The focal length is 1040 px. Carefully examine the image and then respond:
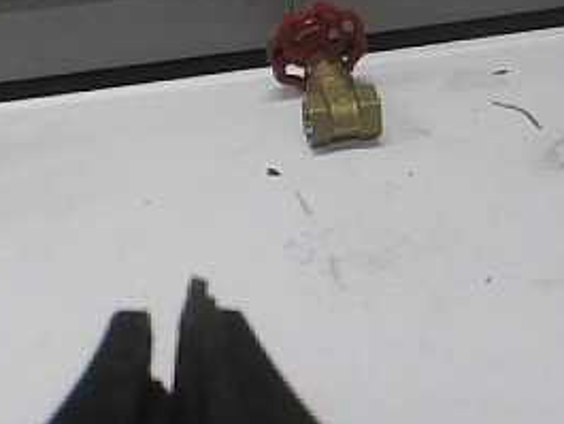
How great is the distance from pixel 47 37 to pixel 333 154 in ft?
0.571

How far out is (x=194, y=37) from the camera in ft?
1.857

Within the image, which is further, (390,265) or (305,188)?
(305,188)

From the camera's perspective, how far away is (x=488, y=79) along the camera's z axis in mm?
549

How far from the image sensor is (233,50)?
0.575 metres

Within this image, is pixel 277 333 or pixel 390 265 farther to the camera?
pixel 390 265

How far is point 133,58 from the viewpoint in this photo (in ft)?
1.861

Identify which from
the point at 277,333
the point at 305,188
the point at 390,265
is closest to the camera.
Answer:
the point at 277,333

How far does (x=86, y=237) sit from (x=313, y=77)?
0.473ft

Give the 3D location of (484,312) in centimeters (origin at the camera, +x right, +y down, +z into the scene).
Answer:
(7.3, 3.6, 39.1)

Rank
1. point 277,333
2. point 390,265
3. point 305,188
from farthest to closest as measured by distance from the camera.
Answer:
point 305,188 → point 390,265 → point 277,333

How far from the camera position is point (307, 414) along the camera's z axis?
94 mm

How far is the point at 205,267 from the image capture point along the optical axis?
422 millimetres

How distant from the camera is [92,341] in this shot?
0.386 m

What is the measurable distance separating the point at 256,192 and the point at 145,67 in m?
0.143

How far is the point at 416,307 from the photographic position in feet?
1.296

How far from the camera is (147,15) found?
1.816 ft

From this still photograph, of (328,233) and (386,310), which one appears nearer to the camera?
(386,310)

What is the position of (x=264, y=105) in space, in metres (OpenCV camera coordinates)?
(-0.009, -0.055, 0.538)

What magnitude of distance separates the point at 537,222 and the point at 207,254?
13.5cm

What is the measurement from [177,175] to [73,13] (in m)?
0.126

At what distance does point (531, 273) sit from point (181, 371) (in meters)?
0.311

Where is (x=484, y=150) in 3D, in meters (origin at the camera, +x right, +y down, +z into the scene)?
(0.092, -0.029, 0.490)
